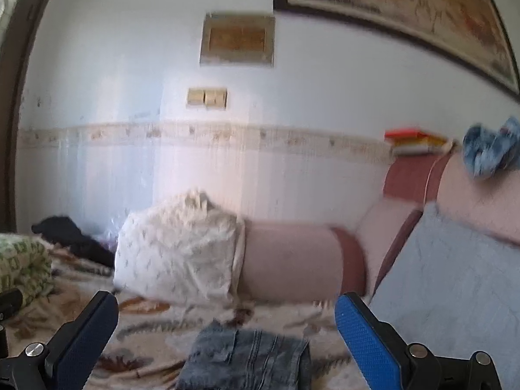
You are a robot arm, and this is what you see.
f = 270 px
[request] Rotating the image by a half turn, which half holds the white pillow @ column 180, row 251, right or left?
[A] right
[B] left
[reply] A
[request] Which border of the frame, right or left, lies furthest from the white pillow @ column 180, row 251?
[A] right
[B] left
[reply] A
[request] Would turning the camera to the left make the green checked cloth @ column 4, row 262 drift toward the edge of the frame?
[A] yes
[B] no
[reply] B
